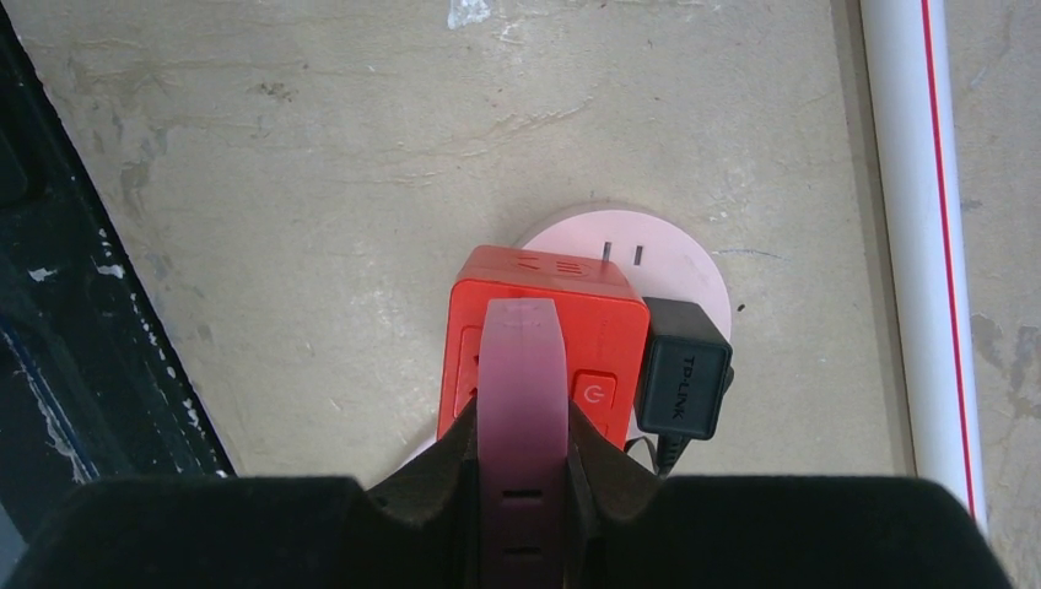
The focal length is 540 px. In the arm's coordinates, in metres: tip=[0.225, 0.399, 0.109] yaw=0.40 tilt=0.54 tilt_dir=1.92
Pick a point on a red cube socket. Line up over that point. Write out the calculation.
Red cube socket: at (602, 309)
Where the gripper would land: (523, 396)
Gap right in the picture ≈ 0.024 m
Gap up in the picture ≈ 0.020 m
Picture right, in the arm's axes = (cos(yaw), sin(yaw)) = (cos(0.40), sin(0.40)) = (0.921, 0.389)
Picture up, in the arm's axes = (-sin(yaw), cos(yaw)) = (-0.389, 0.921)
Move = gap right × picture right + gap up × picture up = 0.024 × (0.921, 0.389) + 0.020 × (-0.389, 0.921) = (0.014, 0.028) m
Goal = tip + move = (0.225, 0.399) + (0.014, 0.028) = (0.239, 0.427) m
Length of the move = √(0.014² + 0.028²) = 0.031 m
Lined up before moving (within 0.02 m)? 0.031 ≥ 0.02, so no
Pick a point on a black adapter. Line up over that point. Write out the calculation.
Black adapter: at (684, 371)
Where the gripper would land: (523, 396)
Gap right in the picture ≈ 0.052 m
Gap up in the picture ≈ -0.003 m
Picture right, in the arm's axes = (cos(yaw), sin(yaw)) = (cos(0.40), sin(0.40)) = (0.921, 0.389)
Picture up, in the arm's axes = (-sin(yaw), cos(yaw)) = (-0.389, 0.921)
Move = gap right × picture right + gap up × picture up = 0.052 × (0.921, 0.389) + (-0.003) × (-0.389, 0.921) = (0.049, 0.017) m
Goal = tip + move = (0.225, 0.399) + (0.049, 0.017) = (0.274, 0.416) m
Length of the move = √(0.049² + 0.017²) = 0.052 m
Lined up before moving (within 0.02 m)? 0.052 ≥ 0.02, so no
